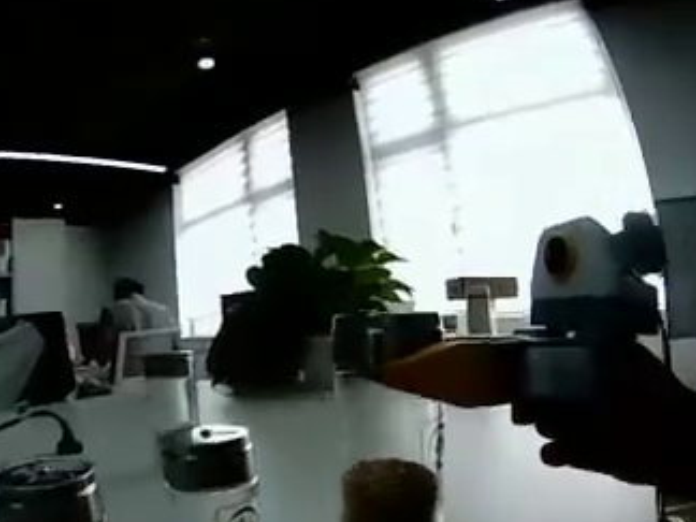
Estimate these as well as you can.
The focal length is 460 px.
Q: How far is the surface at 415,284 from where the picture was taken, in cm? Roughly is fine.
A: The surface at 415,284 sits about 276 centimetres away.
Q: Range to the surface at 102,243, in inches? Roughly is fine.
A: 195 inches, roughly.
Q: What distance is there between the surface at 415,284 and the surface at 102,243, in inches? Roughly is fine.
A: Roughly 160 inches.
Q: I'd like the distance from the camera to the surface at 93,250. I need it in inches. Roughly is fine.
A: Depth: 191 inches.
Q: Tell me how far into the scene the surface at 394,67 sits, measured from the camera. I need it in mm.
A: The camera is 2924 millimetres from the surface at 394,67.
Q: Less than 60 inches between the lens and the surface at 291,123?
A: no
